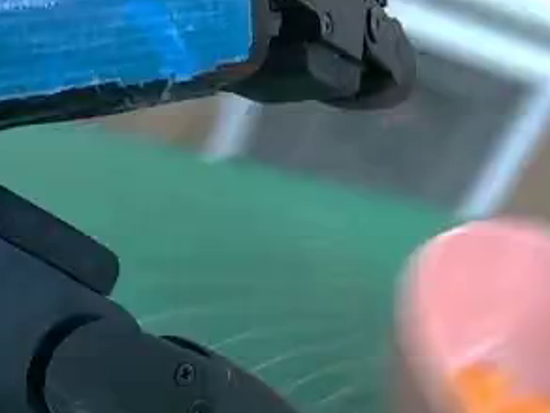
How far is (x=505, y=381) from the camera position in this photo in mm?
417

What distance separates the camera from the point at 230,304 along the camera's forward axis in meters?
0.410

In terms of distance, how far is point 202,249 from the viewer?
438 millimetres

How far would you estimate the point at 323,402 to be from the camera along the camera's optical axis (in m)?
0.376

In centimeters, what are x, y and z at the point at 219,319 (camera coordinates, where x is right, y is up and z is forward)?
(-3.0, -6.0, 39.8)

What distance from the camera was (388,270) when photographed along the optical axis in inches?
18.95

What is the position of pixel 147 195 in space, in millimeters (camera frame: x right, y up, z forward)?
(-80, 7, 463)

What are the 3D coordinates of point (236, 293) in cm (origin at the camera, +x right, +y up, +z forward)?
(-2.2, -4.8, 41.8)

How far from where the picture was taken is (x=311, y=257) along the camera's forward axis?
0.466 metres

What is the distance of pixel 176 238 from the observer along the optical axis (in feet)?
1.439

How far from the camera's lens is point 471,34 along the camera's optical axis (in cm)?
106.5

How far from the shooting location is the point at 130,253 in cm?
41.5
